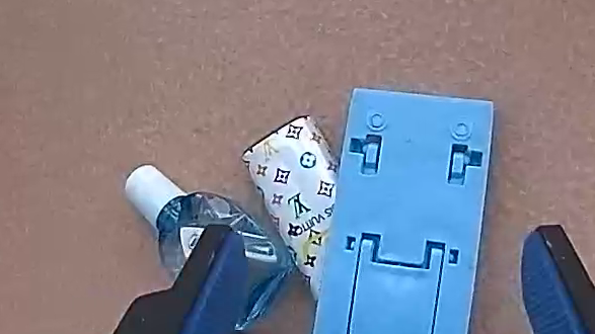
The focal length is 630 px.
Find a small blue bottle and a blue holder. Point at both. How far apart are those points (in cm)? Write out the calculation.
Small blue bottle: at (177, 213), depth ≈ 16.4 cm
Blue holder: at (408, 207), depth ≈ 15.0 cm
Offset in the image plane ≈ 6.3 cm
Depth offset = 16.4 - 15.0 = 1.4 cm
Straight-line distance = √(offset in the image plane² + depth offset²) = √(6.3² + 1.4²) = 6.5 cm
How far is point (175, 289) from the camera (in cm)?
9.2
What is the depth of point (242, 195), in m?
0.175
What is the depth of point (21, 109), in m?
0.206
